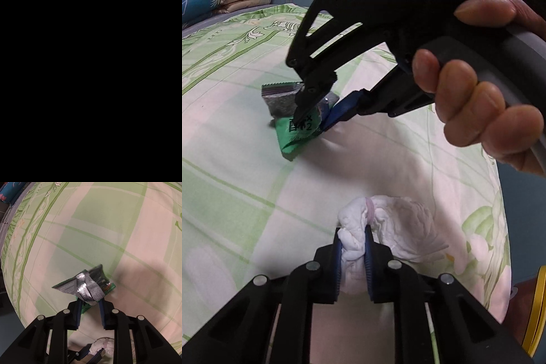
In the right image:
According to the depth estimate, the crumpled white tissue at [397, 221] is 13 cm from the camera.
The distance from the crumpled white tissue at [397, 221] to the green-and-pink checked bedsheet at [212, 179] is 15 cm.
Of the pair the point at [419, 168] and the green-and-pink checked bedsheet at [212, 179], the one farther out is the point at [419, 168].
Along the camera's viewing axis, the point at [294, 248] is 10 cm out.
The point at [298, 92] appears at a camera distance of 11 cm.
